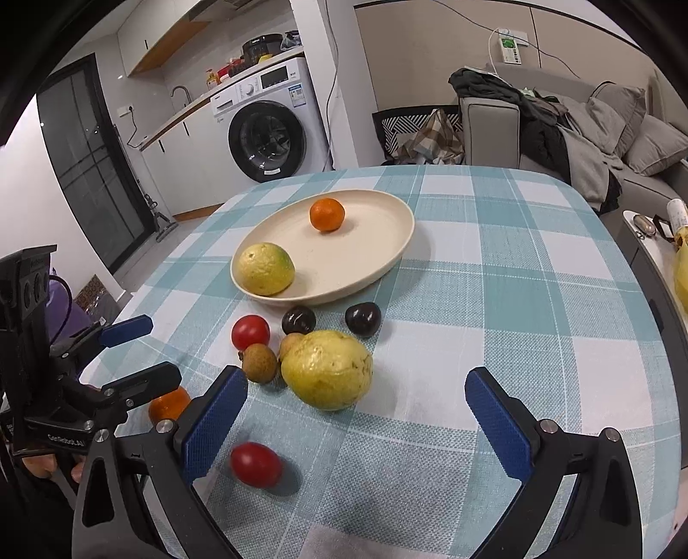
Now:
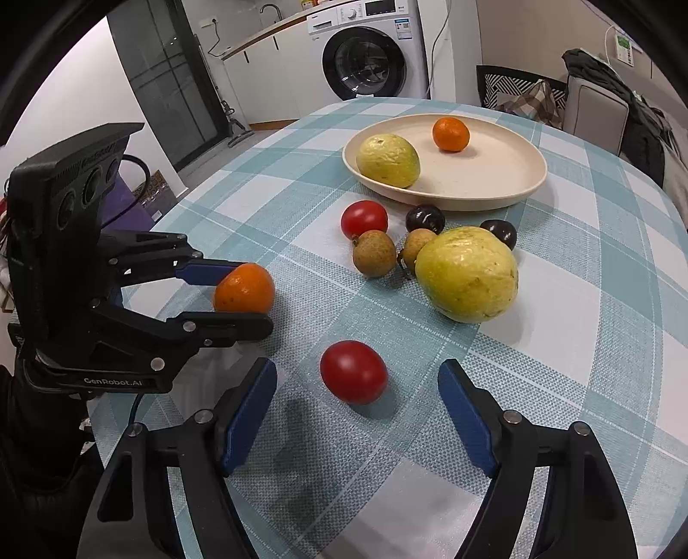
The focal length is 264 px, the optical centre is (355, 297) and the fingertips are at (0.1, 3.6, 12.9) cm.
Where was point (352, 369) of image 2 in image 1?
[252, 464]
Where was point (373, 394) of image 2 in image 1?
[272, 479]
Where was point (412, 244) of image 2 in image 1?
[283, 350]
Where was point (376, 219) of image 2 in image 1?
[257, 332]
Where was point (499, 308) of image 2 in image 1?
[352, 395]
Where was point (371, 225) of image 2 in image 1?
[253, 338]
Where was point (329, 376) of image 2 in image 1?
[238, 471]
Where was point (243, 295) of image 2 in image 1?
[167, 412]
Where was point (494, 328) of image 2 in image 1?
[368, 404]
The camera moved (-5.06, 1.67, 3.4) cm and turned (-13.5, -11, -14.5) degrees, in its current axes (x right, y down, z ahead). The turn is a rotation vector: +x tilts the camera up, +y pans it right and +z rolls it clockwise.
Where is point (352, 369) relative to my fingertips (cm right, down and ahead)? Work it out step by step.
In image 1: (252, 464)
Lens distortion: too large to triangulate
Depth by eye ≈ 10.8 cm
Right of the camera = (x − centre x) × depth / focal length = (352 − 355) × 10.8 / 264 = -0.1 cm
Down from the camera = (y − centre y) × depth / focal length = (369 − 297) × 10.8 / 264 = 2.9 cm
Offset = (right, down, depth) − fingertips = (-0.1, 2.9, 10.8) − (0.1, 3.6, 12.9) = (-0.2, -0.7, -2.1) cm
Is that point where the fingertips would close? maybe
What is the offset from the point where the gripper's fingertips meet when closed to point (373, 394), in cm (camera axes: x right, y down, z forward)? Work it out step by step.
In image 1: (272, 479)
Lens distortion: too large to triangulate
Depth by eye ≈ 11.0 cm
Right of the camera ≈ 0.8 cm
Down from the camera ≈ 4.2 cm
Offset = (right, down, depth) − fingertips = (0.8, 4.2, 11.0) − (0.1, 3.6, 12.9) = (0.7, 0.6, -1.9) cm
Is that point where the fingertips would close? yes
